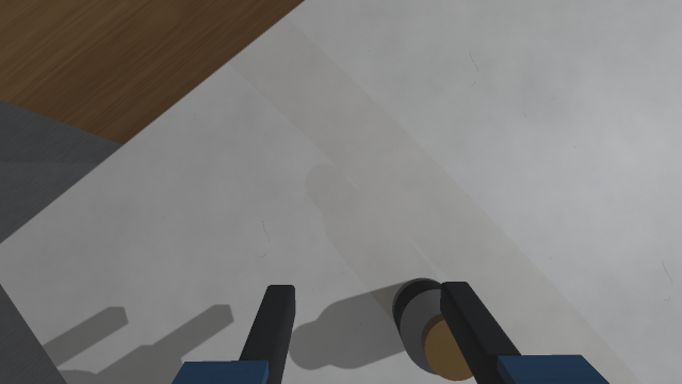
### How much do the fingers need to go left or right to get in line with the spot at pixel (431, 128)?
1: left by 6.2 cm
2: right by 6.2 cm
2: right by 6.2 cm

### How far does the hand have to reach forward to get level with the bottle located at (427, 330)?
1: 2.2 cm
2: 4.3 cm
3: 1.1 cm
2: 4.3 cm

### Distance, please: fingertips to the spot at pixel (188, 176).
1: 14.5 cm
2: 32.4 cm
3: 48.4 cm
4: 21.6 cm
4: 21.6 cm

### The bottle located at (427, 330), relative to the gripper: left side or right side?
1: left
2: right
2: right

